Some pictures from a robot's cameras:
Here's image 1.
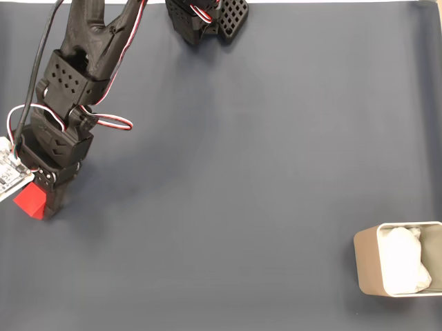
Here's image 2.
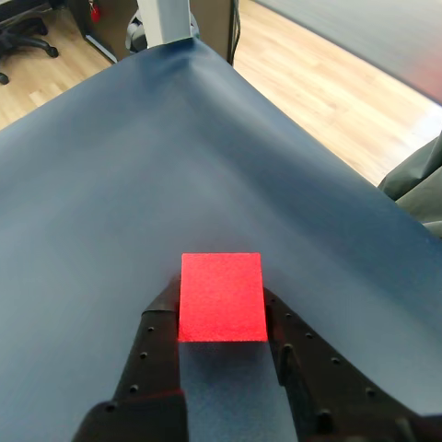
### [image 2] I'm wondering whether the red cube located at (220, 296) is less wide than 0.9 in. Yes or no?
no

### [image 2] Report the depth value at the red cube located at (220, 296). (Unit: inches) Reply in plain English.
Seen from the camera, the red cube located at (220, 296) lies at a depth of 4.5 in.

